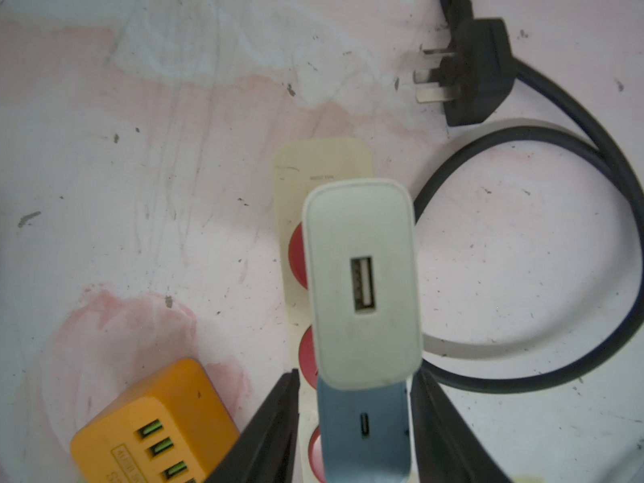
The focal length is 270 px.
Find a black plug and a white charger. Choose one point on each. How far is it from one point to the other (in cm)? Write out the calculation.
Black plug: pixel (475, 74), depth ≈ 11.1 cm
White charger: pixel (357, 213), depth ≈ 6.2 cm
Difference across the image ≈ 7.5 cm
Depth difference = 11.1 − 6.2 = 4.9 cm
Total distance = √(difference across the image² + depth difference²) = √(7.5² + 4.9²) = 9.0 cm
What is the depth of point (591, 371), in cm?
15.8
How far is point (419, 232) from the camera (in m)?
0.148
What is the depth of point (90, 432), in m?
0.119
